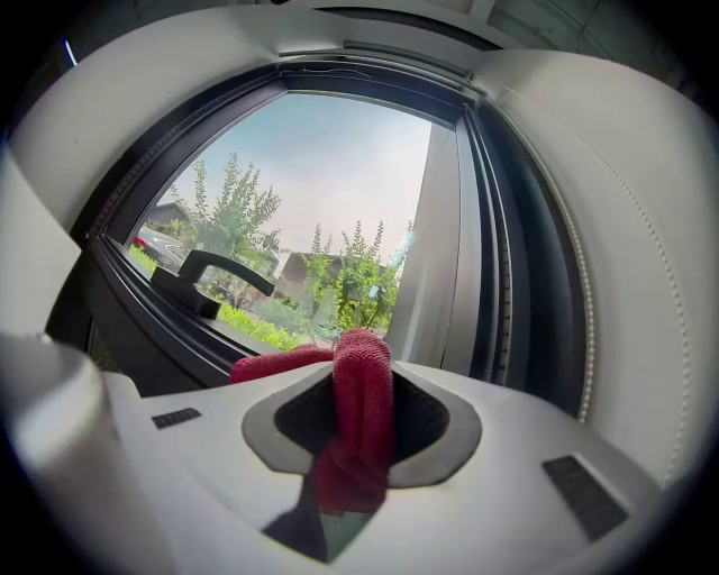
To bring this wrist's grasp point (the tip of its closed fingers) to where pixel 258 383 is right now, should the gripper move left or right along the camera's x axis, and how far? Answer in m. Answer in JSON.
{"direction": "left", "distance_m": 0.041}

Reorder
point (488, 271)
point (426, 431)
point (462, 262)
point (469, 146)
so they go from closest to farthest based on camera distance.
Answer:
point (426, 431) → point (488, 271) → point (462, 262) → point (469, 146)

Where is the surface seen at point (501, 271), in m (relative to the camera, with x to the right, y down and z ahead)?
(0.146, -0.012, 0.149)

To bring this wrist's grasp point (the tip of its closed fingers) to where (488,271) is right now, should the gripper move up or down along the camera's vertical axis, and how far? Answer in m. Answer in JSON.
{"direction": "up", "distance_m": 0.066}

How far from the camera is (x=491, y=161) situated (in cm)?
20.2

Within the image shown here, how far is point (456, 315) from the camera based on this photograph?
189 mm

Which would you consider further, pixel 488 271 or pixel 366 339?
pixel 488 271

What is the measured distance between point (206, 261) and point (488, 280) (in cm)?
31.4

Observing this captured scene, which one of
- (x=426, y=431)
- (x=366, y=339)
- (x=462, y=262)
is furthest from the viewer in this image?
(x=462, y=262)

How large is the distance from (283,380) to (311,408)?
0.019 meters

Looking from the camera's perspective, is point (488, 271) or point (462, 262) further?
point (462, 262)

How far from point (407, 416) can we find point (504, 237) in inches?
7.83

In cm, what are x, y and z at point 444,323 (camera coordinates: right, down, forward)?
(11.0, 5.5, 21.2)

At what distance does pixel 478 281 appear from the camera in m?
0.169

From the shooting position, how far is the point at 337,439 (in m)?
0.075

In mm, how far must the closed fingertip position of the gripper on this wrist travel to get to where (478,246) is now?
197

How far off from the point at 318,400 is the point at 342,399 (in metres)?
0.012

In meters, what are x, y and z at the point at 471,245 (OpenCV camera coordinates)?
(0.146, -0.050, 0.202)

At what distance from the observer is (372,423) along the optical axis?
7.1cm

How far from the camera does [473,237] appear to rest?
0.202 meters

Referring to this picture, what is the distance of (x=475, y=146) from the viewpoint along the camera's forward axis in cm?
25.6

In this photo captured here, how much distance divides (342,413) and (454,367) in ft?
0.448

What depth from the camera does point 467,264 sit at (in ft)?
0.652

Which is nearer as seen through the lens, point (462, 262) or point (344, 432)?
point (344, 432)

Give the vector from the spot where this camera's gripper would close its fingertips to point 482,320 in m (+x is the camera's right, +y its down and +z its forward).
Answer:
(0.127, -0.015, 0.041)

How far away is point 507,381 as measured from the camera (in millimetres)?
104

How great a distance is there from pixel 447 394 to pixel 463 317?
0.455 feet
